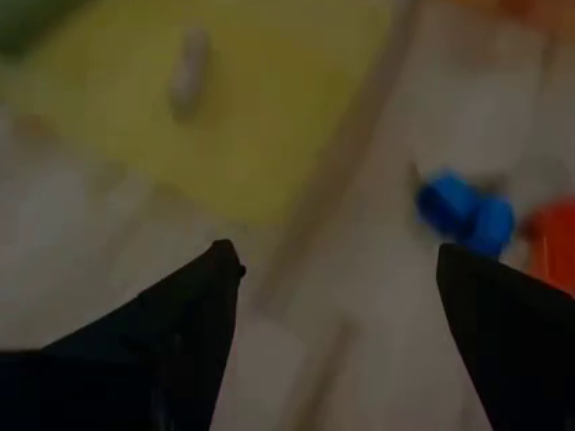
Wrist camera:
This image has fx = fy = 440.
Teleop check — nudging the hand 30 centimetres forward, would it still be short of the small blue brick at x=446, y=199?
no
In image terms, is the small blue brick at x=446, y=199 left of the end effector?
no
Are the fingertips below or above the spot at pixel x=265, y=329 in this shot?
above
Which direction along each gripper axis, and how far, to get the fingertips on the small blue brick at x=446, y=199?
7.9 centimetres right, 4.7 centimetres down and 16.5 centimetres forward
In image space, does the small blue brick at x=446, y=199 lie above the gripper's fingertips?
yes
